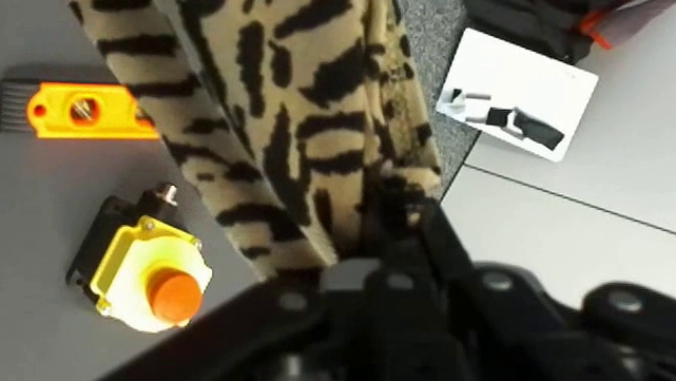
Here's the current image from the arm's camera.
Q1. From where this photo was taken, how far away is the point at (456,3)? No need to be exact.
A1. ~1.9 metres

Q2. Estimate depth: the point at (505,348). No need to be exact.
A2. ~0.1 metres

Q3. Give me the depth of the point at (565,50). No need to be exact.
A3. ~1.8 metres

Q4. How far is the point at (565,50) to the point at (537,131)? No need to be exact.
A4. ~0.2 metres

